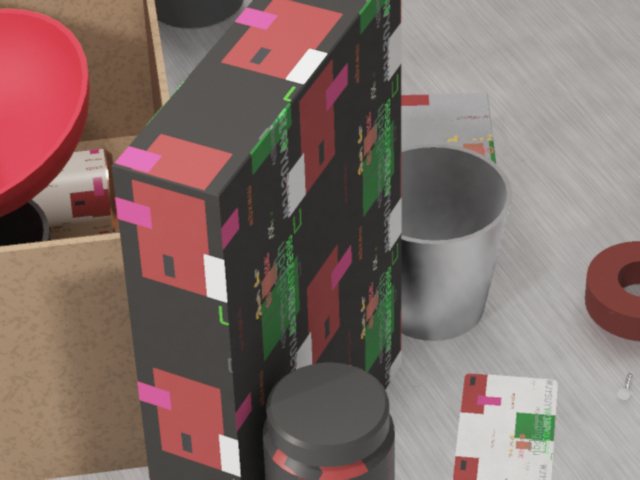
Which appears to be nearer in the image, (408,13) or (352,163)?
(352,163)

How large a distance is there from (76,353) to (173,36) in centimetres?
42.7

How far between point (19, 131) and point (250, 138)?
0.292 m

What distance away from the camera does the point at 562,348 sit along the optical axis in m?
1.195

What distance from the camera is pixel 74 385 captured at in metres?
1.083

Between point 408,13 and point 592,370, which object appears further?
point 408,13

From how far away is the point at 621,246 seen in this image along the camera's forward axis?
1.233 metres

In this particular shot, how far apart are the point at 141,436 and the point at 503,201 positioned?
250 millimetres

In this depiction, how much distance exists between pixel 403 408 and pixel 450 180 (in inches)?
5.65

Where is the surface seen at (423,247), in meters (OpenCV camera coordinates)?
(0.058, 0.004, 1.137)

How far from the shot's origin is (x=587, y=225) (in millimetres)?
1277

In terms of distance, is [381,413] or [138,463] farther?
[138,463]

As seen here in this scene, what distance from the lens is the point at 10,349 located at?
3.476ft

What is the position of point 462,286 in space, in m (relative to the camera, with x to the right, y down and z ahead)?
(0.082, 0.027, 1.168)

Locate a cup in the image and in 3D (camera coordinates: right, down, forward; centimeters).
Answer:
(447, 211), at (7.7, -1.7, 122.1)

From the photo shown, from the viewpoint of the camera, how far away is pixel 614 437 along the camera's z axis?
1.140m

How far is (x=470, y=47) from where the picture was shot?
142.3 cm

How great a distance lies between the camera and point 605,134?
4.416 feet
